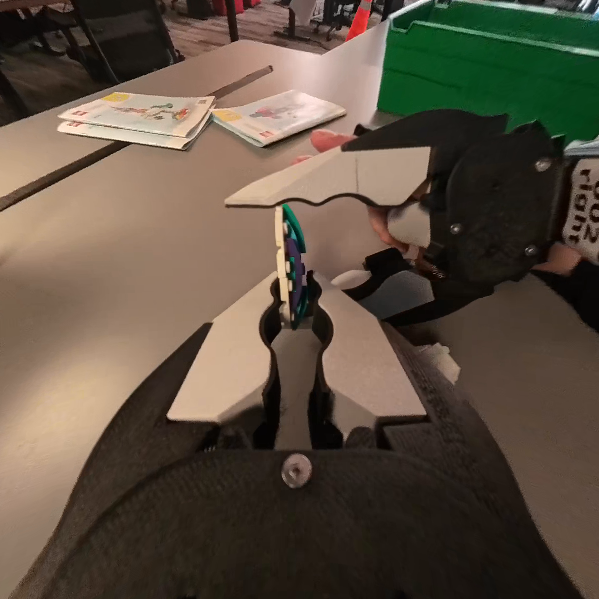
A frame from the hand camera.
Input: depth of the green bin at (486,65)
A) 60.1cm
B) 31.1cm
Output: B)
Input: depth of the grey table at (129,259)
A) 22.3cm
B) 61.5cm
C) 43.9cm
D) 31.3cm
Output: A)
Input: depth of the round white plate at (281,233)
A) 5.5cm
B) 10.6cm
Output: B)
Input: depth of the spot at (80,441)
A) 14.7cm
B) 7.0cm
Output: A)
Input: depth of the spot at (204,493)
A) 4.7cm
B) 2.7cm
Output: A)
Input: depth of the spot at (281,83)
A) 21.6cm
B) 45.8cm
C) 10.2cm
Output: B)
